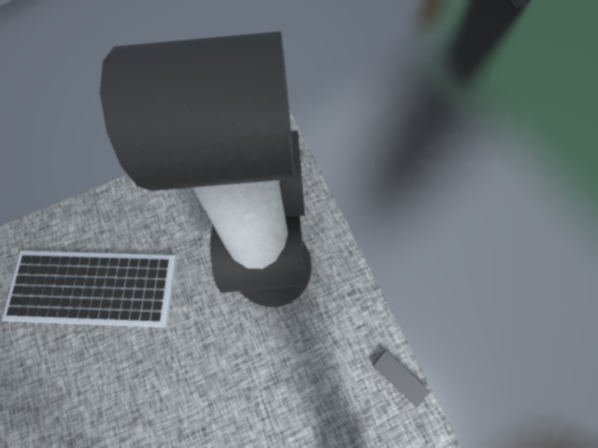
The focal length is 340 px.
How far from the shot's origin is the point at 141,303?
617 millimetres

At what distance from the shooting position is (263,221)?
13.83 inches

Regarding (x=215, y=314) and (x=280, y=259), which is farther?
(x=215, y=314)

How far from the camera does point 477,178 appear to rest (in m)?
1.387

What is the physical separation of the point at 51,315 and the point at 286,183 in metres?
0.528

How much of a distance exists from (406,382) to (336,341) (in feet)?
0.423

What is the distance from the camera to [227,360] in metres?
0.599

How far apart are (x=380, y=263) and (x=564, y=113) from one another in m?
1.035

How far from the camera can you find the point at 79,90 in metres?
1.583

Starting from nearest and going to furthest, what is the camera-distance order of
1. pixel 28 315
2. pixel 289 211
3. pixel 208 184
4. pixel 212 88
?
pixel 212 88 < pixel 208 184 < pixel 289 211 < pixel 28 315

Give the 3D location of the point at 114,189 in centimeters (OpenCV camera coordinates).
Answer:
(-37.5, -6.9, 69.9)

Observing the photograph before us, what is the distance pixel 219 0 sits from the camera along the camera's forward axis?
170.3cm

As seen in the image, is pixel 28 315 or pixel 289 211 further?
pixel 28 315

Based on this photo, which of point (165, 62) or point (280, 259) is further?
point (280, 259)

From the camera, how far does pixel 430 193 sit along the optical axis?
4.517 ft

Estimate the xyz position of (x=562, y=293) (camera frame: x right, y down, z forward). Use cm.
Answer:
(96.0, 25.3, 125.0)

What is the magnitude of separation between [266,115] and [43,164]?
5.477ft

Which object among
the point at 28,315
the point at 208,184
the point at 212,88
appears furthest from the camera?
the point at 28,315

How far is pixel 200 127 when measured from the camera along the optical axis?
0.223 metres

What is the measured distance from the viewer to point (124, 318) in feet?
1.998

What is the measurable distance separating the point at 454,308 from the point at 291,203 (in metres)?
1.074

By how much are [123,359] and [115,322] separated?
0.067 metres

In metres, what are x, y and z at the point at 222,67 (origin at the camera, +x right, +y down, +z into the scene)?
(-0.049, -0.100, 0.220)
